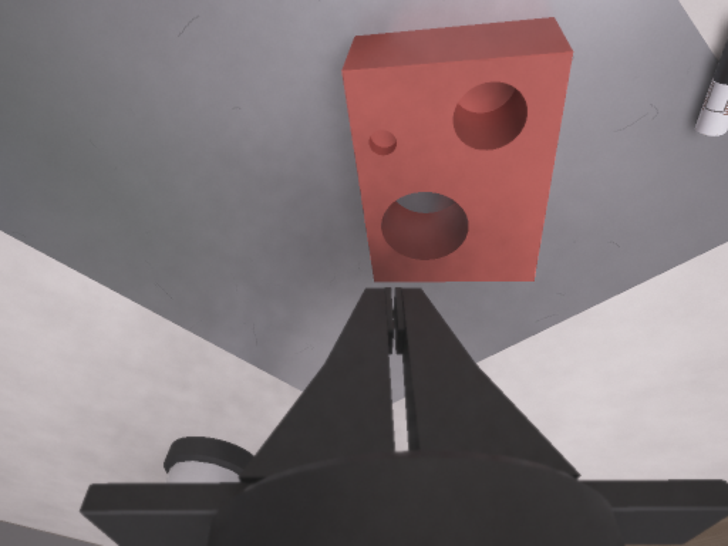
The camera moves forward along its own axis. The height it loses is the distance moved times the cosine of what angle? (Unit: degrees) 45°.
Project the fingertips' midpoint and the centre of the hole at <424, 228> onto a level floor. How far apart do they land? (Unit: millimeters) 20 mm.
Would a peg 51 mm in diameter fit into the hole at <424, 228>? No.
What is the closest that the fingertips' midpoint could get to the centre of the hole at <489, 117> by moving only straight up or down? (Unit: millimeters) 43 mm.
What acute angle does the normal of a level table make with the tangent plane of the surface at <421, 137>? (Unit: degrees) 90°.
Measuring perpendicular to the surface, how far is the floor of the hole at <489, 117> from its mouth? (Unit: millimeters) 30 mm.
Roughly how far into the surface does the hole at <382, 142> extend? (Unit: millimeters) 6 mm.
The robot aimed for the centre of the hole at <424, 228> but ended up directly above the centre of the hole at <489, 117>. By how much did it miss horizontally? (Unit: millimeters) 53 mm.
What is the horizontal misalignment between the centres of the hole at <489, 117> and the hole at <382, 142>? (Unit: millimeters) 38 mm.
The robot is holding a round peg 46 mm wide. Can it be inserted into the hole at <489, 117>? No.
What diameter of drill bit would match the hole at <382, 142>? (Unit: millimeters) 10 mm.
